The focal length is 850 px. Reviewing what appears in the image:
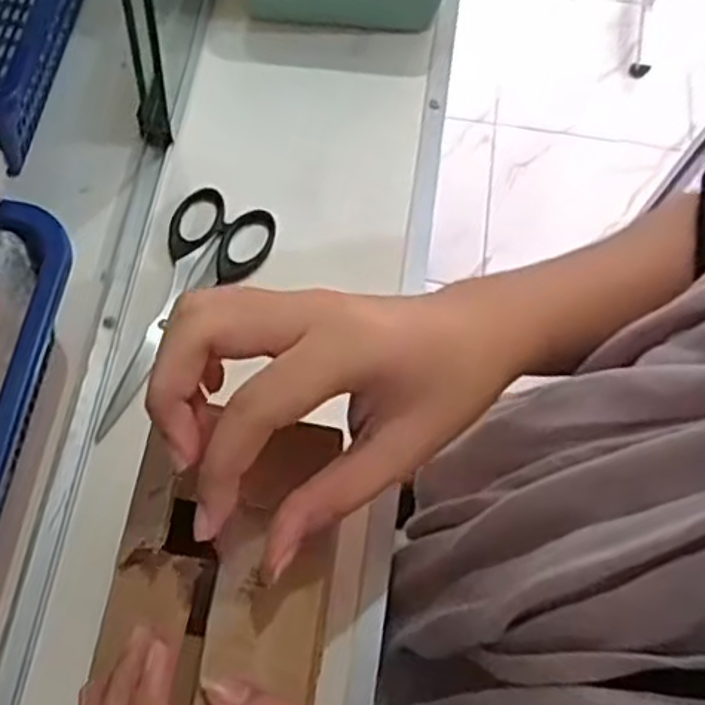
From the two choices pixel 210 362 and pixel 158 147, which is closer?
pixel 210 362

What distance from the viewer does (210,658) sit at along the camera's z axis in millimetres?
300

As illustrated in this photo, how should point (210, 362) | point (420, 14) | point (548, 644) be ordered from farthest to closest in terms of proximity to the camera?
point (420, 14), point (548, 644), point (210, 362)

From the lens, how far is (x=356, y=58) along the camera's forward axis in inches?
20.91

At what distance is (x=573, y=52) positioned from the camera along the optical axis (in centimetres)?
190.3

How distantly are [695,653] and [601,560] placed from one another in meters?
0.033

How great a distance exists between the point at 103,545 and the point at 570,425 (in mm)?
230

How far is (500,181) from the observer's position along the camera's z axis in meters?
1.754

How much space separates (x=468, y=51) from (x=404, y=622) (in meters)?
1.647

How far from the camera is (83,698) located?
11.62 inches

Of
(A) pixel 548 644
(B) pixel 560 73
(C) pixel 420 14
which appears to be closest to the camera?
(A) pixel 548 644

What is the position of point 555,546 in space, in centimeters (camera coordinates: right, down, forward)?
(6.3, 6.2, 29.1)

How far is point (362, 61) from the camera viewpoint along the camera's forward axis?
0.532 m

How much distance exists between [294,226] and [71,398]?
6.13 inches

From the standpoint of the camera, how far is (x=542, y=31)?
191.9cm

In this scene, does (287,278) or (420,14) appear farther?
(420,14)

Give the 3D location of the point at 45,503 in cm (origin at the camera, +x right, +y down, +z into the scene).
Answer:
(-16.0, 7.9, 42.7)

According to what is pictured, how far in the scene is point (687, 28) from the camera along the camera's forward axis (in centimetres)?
199.7

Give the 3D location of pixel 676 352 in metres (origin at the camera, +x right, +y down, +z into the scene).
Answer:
(0.107, -0.001, 0.308)

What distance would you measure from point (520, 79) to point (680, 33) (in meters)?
0.418

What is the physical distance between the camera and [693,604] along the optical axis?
0.259 m

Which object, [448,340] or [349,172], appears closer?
[448,340]

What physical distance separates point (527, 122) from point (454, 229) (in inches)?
13.38
